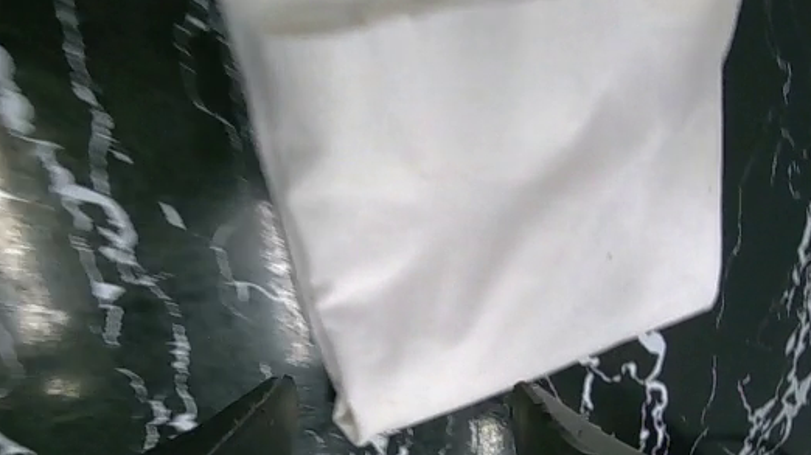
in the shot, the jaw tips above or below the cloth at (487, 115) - Below
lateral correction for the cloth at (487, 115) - Right
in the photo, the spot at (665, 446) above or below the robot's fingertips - Below
